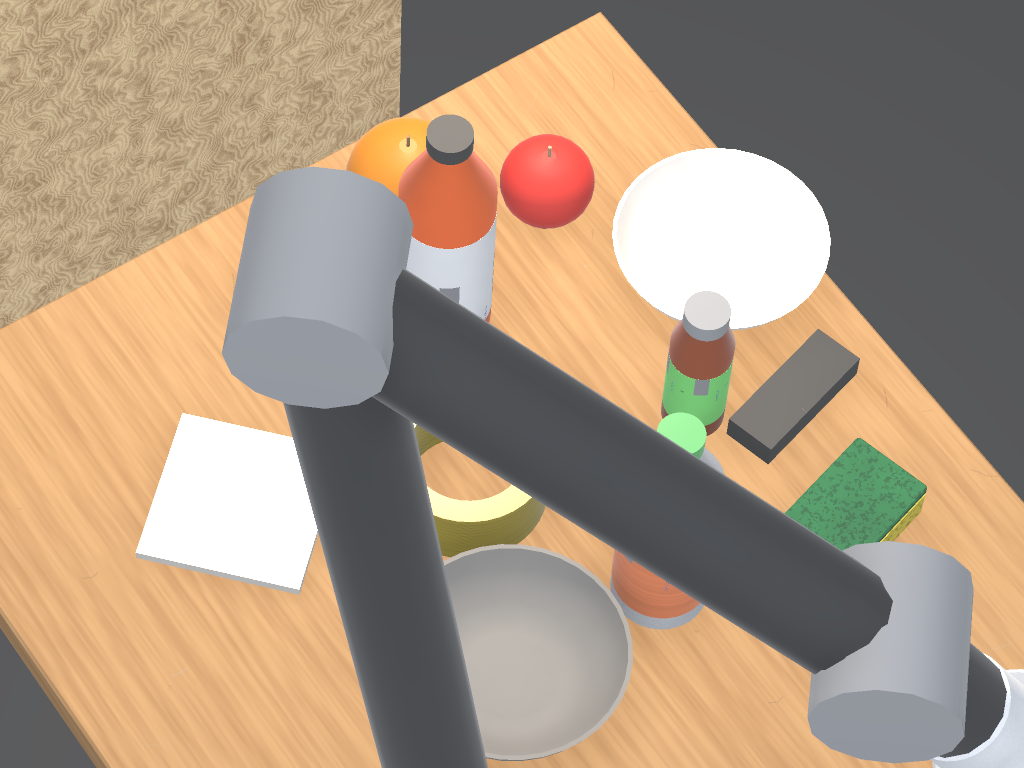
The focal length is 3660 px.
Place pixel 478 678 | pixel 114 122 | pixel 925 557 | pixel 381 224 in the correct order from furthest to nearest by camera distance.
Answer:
pixel 114 122 > pixel 478 678 > pixel 925 557 > pixel 381 224

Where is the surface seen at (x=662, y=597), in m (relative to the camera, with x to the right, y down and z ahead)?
(0.095, 0.135, 2.307)

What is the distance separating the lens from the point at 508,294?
8.120ft

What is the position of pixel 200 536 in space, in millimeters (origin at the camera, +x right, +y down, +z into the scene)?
(-201, 98, 2359)

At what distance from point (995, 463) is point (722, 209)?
0.776 meters

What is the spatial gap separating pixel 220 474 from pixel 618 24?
1173mm

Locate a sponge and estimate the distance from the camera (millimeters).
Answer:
(860, 499), 2363 millimeters

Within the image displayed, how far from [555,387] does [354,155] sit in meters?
0.938

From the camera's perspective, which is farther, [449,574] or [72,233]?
[72,233]

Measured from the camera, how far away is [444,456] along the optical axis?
7.893 ft

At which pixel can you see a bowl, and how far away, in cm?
[537, 648], 232.8 cm

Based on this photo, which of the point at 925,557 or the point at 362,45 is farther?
the point at 362,45

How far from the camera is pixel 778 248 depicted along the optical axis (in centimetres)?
249.4

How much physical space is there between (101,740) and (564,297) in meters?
0.447

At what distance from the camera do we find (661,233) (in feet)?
8.191

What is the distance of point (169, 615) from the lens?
2.336m

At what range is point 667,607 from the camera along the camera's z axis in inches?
91.27

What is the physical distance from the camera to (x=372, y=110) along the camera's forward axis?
306.1cm

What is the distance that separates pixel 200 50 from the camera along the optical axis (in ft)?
9.323
